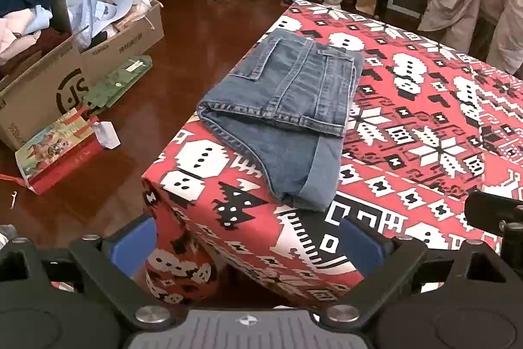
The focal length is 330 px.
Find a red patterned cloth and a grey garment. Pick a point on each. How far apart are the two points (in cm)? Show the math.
Red patterned cloth: at (438, 124), depth ≈ 45.0 cm
Grey garment: at (281, 106), depth ≈ 41.5 cm
Offset in the image plane ≈ 25.8 cm
Depth offset = 45.0 - 41.5 = 3.5 cm
Distance = √(offset in the image plane² + depth offset²) = √(25.8² + 3.5²) = 26.0 cm
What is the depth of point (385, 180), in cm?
38.1
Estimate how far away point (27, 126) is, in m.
0.970
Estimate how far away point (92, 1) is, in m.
1.174
